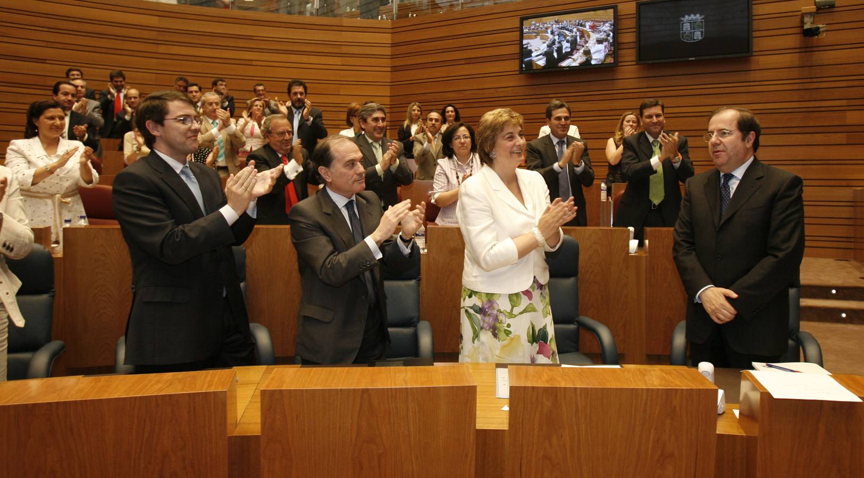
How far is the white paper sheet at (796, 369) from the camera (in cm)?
193.0
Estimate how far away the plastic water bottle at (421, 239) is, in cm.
366.7
